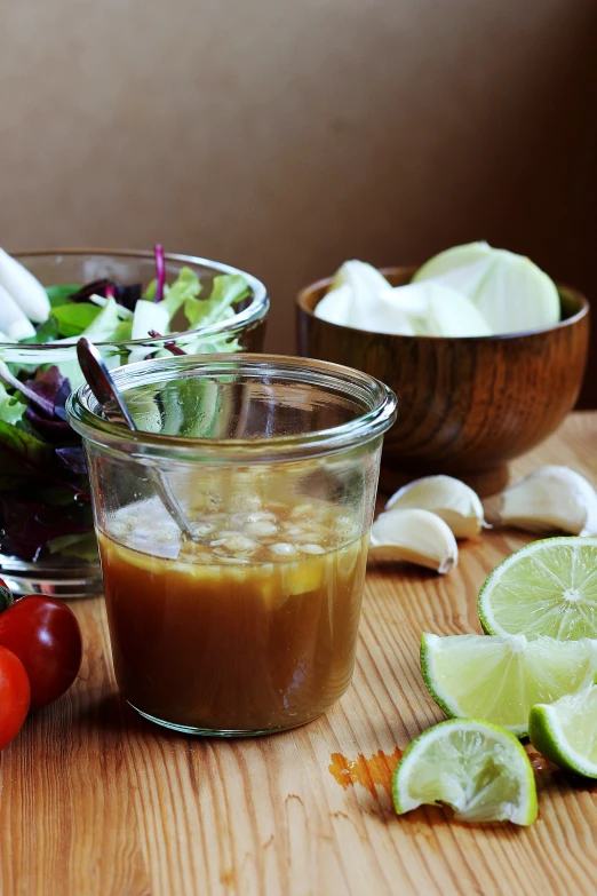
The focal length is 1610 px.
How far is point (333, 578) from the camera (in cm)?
45.5
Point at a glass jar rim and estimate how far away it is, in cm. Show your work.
Location: (238, 446)
Edge pixels: (69, 417), (396, 405)
Size in the image = sqrt((396 - 69)**2 + (417 - 405)**2) = 327 px
Real size ~ 9.2 cm
Distance from the camera = focal length * real size / size in the image = 1610 * 9.2 / 327 = 45.3 cm
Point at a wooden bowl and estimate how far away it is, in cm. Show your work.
Location: (460, 387)
Edge pixels: (300, 353), (574, 401)
Size in the image = sqrt((574 - 300)**2 + (401 - 353)**2) = 278 px
Real size ~ 10.9 cm
Distance from the camera = focal length * real size / size in the image = 1610 * 10.9 / 278 = 63.1 cm
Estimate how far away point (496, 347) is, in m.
0.614
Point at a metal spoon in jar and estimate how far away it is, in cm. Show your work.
Location: (125, 419)
Edge pixels: (79, 339), (193, 540)
Size in the image = sqrt((193 - 79)**2 + (540 - 339)**2) = 231 px
Real size ~ 6.5 cm
Distance from the camera = focal length * real size / size in the image = 1610 * 6.5 / 231 = 45.3 cm
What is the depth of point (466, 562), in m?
0.592
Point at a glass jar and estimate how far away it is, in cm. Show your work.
Location: (246, 537)
Edge pixels: (222, 732), (246, 355)
Size in the image = sqrt((246 - 222)**2 + (732 - 355)**2) = 378 px
Real size ~ 10.7 cm
Distance from the camera = focal length * real size / size in the image = 1610 * 10.7 / 378 = 45.6 cm
